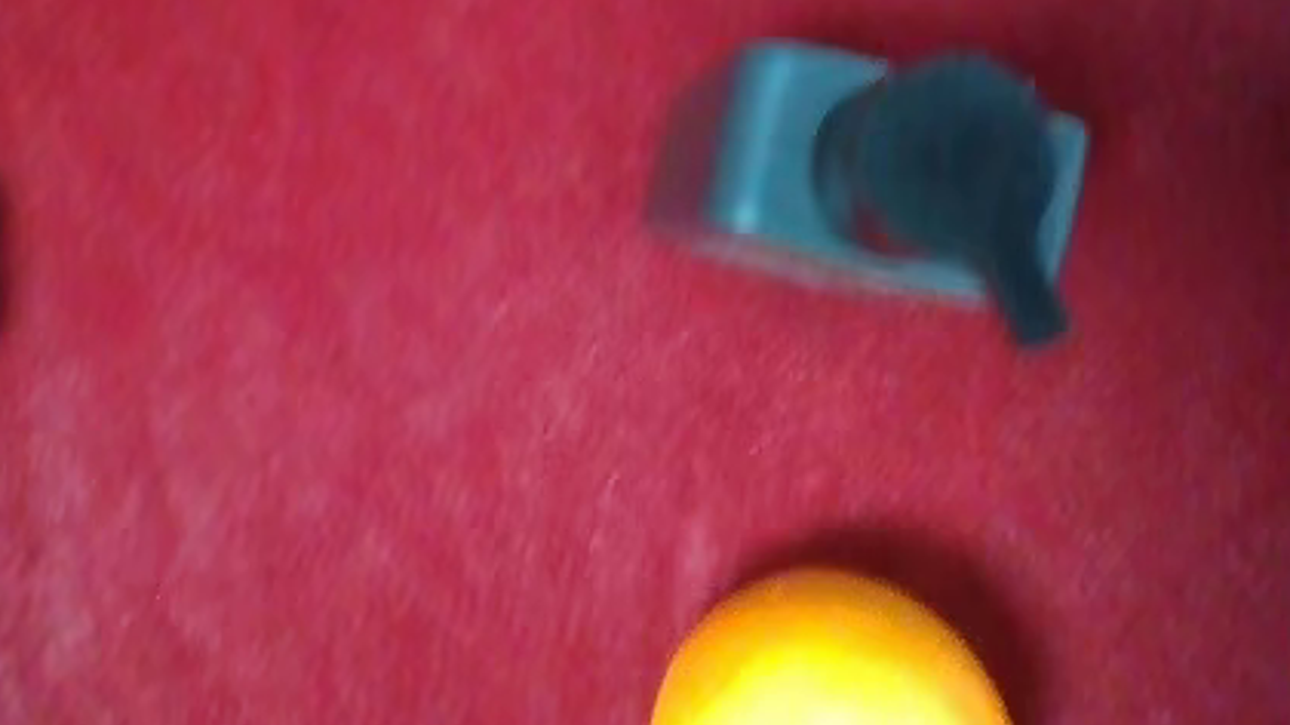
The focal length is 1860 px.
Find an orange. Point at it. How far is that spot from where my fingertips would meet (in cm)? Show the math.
Where the fingertips would meet: at (562, 550), depth ≈ 12.4 cm
Orange: at (818, 701), depth ≈ 35.3 cm
Forward = object depth − fingertip depth = 35.3 − 12.4 = 22.9 cm
Right of the fingertips ≈ 5.4 cm
Down from the fingertips ≈ 8.4 cm
Total distance = √(forward² + right² + down²) = √(22.9² + 5.4² + 8.4²) = 25.0 cm
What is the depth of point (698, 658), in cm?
37.4
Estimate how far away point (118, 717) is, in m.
0.400
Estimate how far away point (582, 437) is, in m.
0.413
